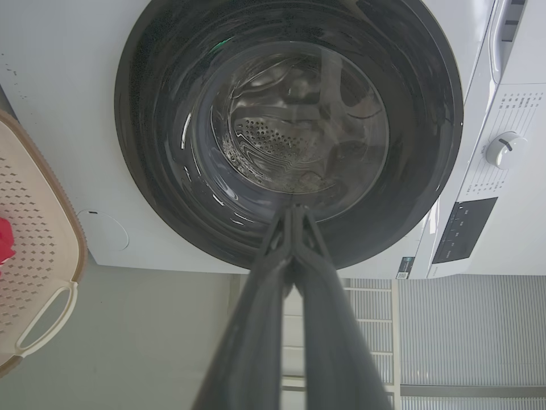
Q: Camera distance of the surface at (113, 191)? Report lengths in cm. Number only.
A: 53.7
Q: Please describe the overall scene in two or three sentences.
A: The photograph shows a white front-loading washing machine turned sideways in the frame, with a round, dark-rimmed glass door and a control panel on the right. A perforated, light-coloured basket containing something red is partly visible at the left edge. A grey gripper extends from the bottom of the frame towards the machine.
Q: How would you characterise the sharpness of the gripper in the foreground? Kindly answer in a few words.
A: Blurred and out of focus.
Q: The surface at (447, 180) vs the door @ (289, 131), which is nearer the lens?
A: surface at (447, 180)
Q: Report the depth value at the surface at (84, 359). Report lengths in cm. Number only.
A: 68.2
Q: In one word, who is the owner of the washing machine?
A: Unknown.
